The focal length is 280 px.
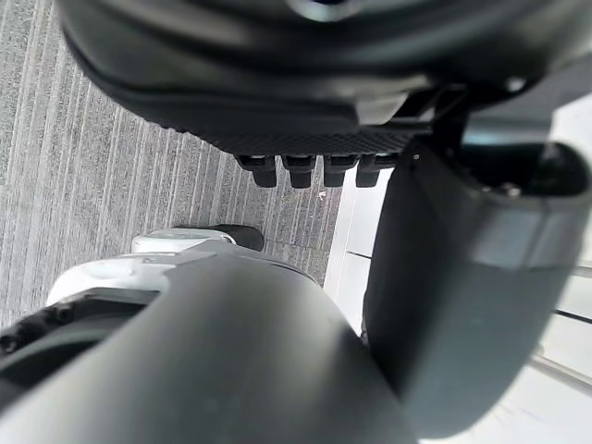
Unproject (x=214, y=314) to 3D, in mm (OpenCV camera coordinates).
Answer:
(-25, 20, 72)

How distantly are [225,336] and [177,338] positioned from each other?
0.035ft

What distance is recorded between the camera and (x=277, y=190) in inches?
24.60

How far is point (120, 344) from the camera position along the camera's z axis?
0.208 feet

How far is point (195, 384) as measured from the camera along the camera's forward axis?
5.3 cm

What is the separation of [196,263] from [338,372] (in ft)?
0.216

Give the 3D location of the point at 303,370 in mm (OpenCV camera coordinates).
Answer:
(-1, 30, 62)

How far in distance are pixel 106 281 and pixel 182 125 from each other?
0.462ft

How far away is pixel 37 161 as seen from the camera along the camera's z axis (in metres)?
0.521

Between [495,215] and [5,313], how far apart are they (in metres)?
0.819

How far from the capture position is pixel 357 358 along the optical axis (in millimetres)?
71

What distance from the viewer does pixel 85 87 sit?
521mm

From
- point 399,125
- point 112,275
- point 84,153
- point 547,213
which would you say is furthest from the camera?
point 84,153

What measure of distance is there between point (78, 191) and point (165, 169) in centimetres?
16.7

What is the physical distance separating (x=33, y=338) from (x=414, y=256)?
0.391 feet

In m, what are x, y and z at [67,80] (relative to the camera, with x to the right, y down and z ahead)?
(-0.457, -0.294, 0.514)

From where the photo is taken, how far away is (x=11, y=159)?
1.690ft

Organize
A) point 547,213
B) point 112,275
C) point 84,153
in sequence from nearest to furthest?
1. point 547,213
2. point 112,275
3. point 84,153

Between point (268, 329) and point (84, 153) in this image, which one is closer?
point (268, 329)

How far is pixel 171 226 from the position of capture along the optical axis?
585 millimetres

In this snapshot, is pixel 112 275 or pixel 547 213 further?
pixel 112 275

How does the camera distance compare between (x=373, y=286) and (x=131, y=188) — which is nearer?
(x=373, y=286)

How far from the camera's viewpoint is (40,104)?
0.509 m
